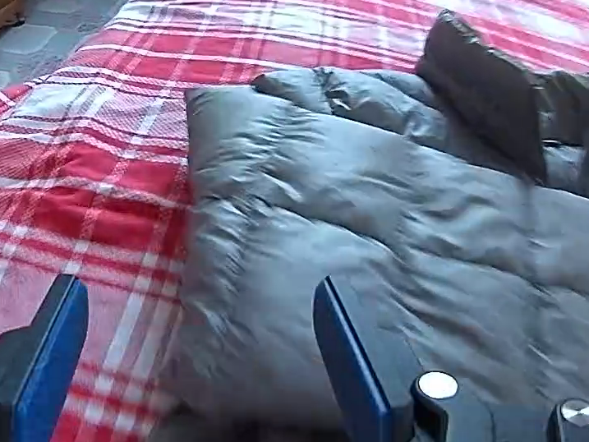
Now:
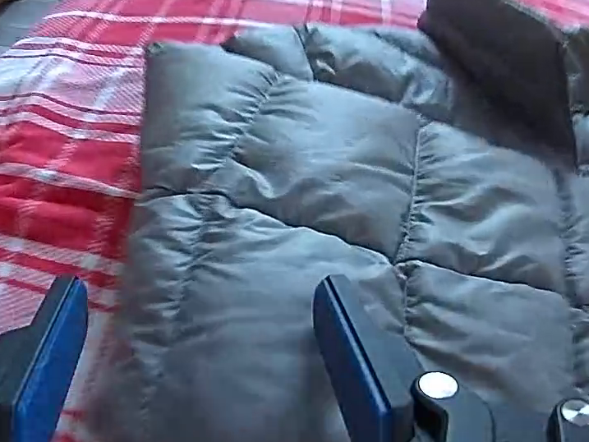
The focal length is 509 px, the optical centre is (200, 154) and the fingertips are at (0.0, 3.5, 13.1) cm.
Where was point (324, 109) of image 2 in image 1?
[333, 135]
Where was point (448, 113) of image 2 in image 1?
[441, 143]
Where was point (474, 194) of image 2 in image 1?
[454, 201]
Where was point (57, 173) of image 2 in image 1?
[115, 187]
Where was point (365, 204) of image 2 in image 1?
[367, 206]
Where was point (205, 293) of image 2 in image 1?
[255, 268]
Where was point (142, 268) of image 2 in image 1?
[202, 254]
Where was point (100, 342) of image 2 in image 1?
[165, 321]
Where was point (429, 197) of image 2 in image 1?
[417, 203]
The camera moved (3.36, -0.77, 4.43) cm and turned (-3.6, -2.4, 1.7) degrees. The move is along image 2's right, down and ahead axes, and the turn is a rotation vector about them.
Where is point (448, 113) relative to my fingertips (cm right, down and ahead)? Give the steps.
Match in image 1: (441, 143)
Lens distortion: too large to triangulate
Depth by eye ≈ 22.2 cm
Right of the camera ≈ 11.8 cm
Down from the camera ≈ -2.0 cm
Offset = (right, down, depth) − fingertips = (11.8, -2.0, 22.2) − (0.0, 3.5, 13.1) = (11.8, -5.5, 9.1) cm
Between the fingers? no
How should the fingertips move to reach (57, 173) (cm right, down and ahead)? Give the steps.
Match in image 1: (115, 187)
Lens distortion: small
With the camera's turn undone = (115, 187) rotated by (3.6, 2.4, -1.7) degrees = (137, 157)
Shift in x = 137 − 57 = 80 px
Pixels from centre = 137 − 200 = -63 px
Depth = (focal length × move right − pixels from centre × move ahead) ÷ shift = (509 × 3.36 − (-63) × 4.43) ÷ 80 = (1710.24 − (-279.09)) ÷ 80 = 1989.33 ÷ 80 = 24.9 cm
Right of the camera ≈ -7.2 cm
Down from the camera ≈ 1.0 cm
Offset = (right, down, depth) − fingertips = (-7.2, 1.0, 24.9) − (0.0, 3.5, 13.1) = (-7.2, -2.5, 11.8) cm
Between the fingers? no
